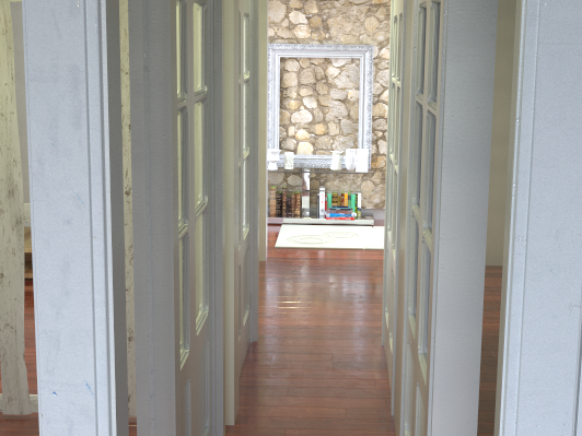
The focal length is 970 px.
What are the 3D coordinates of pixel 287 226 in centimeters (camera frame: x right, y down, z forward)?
(-4, 9, 962)

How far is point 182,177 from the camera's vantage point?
3371mm

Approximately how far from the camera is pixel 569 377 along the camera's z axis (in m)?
1.62

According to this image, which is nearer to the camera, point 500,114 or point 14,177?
point 14,177

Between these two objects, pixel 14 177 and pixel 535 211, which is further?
pixel 14 177

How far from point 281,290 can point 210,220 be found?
330 cm

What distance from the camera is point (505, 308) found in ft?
5.38

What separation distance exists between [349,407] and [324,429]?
330mm

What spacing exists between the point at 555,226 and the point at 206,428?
273 cm

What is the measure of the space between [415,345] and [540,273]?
80.3 inches

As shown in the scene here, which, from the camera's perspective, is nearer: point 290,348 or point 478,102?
point 478,102

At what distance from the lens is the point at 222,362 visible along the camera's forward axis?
164 inches

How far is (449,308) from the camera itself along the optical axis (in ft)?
9.31

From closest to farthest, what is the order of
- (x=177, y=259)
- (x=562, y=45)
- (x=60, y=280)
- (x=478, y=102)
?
1. (x=562, y=45)
2. (x=60, y=280)
3. (x=478, y=102)
4. (x=177, y=259)

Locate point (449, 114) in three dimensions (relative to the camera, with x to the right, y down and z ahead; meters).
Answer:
(0.45, -0.29, 2.74)

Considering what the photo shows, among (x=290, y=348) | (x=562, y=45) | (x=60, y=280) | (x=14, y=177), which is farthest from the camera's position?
(x=290, y=348)

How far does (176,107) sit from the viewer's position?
9.38 ft

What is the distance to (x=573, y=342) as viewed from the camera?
161 cm

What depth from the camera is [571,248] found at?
1.58m

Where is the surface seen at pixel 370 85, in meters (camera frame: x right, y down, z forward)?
(0.81, -1.34, 9.81)

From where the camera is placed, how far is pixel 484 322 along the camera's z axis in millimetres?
6417

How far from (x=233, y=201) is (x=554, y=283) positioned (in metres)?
2.98

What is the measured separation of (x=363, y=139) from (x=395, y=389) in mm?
5496
